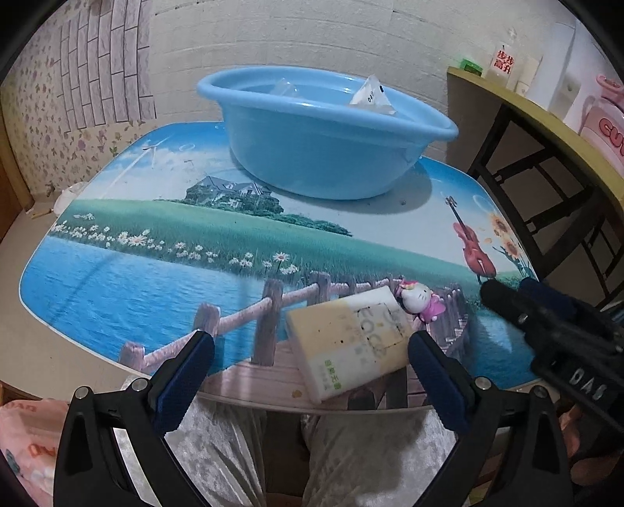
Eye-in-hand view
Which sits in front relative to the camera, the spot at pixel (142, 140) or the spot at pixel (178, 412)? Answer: spot at pixel (178, 412)
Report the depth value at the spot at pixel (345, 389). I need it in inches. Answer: 3.8
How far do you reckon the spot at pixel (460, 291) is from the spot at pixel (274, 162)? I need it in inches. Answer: 7.2
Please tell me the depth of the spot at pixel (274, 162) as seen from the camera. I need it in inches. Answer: 6.8
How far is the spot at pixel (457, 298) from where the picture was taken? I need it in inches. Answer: 6.5
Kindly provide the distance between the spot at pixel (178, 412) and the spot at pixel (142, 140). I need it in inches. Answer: 15.4
